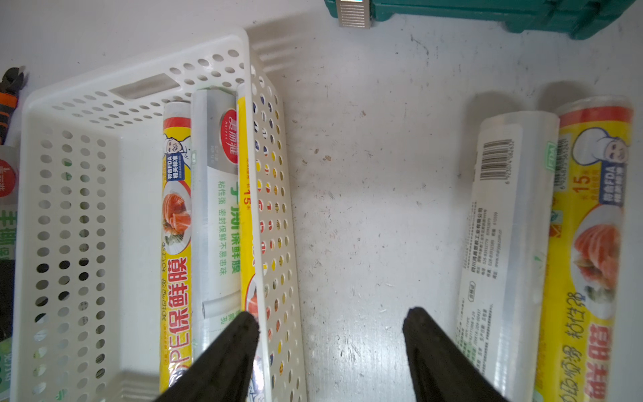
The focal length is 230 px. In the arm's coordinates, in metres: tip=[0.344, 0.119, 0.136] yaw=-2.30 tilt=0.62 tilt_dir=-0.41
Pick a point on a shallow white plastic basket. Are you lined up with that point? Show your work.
Shallow white plastic basket: at (88, 268)
Going straight down, the gripper lands at: (354, 271)
Error right in the image ≈ -0.296 m
Error up in the image ≈ -0.006 m
Image right, in the arm's axes = (cos(yaw), sin(yaw)) = (cos(-2.30), sin(-2.30)) = (-0.666, -0.746)
Image up, in the arm's axes = (-sin(yaw), cos(yaw)) = (0.746, -0.666)
Move = error right × image right + error up × image up = -0.296 × (-0.666, -0.746) + (-0.006) × (0.746, -0.666) = (0.193, 0.225) m
New position = tip + move = (0.344, 0.119) + (0.193, 0.225) = (0.537, 0.344) m
Length of the move = √(0.193² + 0.225²) = 0.296 m
Lined up (within 0.02 m)? 0.296 ≥ 0.02, so no
